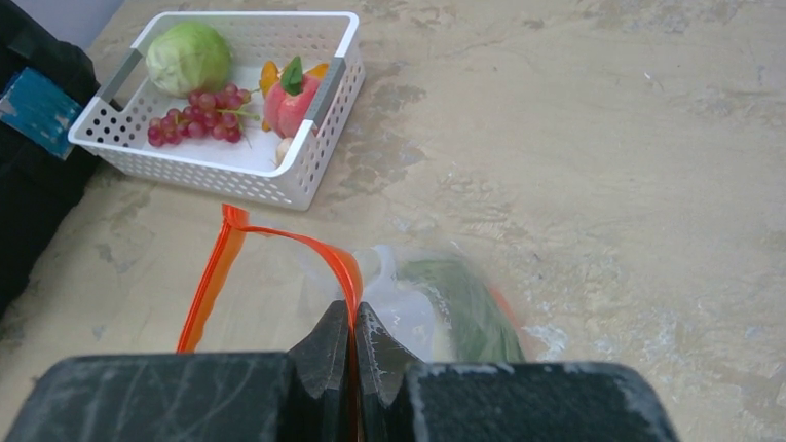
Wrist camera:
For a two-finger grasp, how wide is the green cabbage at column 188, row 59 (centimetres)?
9.5 centimetres
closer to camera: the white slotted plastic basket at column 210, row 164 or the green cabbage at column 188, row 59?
The white slotted plastic basket
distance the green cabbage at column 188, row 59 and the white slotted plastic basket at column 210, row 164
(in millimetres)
165 millimetres
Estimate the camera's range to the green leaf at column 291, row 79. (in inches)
17.7 inches
